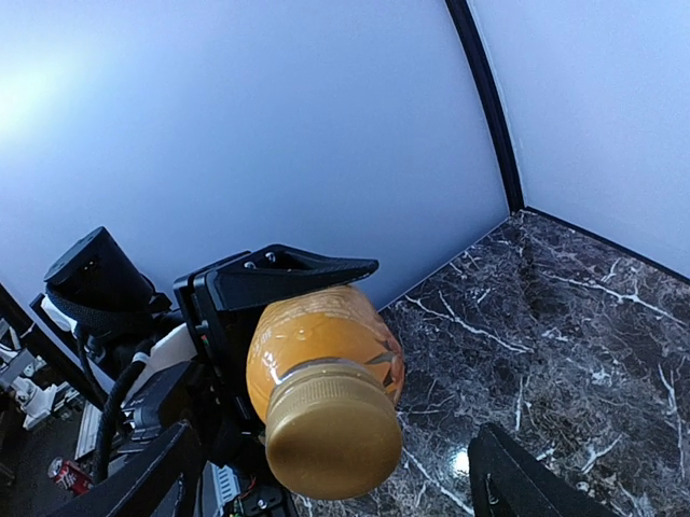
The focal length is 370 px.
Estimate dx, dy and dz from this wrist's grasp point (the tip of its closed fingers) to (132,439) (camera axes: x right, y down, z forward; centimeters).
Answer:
(-7.3, 1.3, 1.5)

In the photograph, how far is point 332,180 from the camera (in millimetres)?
642

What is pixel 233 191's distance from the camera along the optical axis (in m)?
0.586

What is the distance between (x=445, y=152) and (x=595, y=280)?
1.255 feet

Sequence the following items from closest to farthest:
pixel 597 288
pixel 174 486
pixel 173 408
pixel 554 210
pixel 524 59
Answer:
pixel 174 486
pixel 173 408
pixel 597 288
pixel 524 59
pixel 554 210

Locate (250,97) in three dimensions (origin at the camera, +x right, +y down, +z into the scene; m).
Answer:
(-0.133, -0.257, 0.537)

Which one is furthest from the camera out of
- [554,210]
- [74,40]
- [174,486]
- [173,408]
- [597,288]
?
[554,210]

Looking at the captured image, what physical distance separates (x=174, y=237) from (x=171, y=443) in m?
0.552

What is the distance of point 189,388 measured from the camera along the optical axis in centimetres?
13.9

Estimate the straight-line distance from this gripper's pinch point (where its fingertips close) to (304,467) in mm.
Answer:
13

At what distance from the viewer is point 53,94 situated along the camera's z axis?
0.413 m

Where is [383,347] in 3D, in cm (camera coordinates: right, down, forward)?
(1.8, 3.2, 13.1)

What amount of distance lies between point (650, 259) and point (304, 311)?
68.8 centimetres

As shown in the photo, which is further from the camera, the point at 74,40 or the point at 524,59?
the point at 524,59

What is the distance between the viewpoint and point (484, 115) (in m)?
0.709

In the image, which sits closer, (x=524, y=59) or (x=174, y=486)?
(x=174, y=486)

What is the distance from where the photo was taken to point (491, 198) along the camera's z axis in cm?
79.7

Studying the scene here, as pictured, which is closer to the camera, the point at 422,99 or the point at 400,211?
the point at 422,99

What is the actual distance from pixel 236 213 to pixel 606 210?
26.72 inches

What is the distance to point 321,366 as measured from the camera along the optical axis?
111 millimetres

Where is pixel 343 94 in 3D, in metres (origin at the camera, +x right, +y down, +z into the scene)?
(0.015, -0.282, 0.589)

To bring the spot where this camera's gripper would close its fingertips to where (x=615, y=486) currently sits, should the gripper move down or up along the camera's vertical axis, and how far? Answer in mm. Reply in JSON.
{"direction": "down", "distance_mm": 213}

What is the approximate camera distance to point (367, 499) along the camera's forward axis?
0.429 meters

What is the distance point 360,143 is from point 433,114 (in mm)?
169

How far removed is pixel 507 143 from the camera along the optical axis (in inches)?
28.57

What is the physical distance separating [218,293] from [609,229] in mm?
717

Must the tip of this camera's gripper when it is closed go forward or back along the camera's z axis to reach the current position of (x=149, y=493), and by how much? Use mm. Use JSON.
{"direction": "back", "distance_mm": 30}
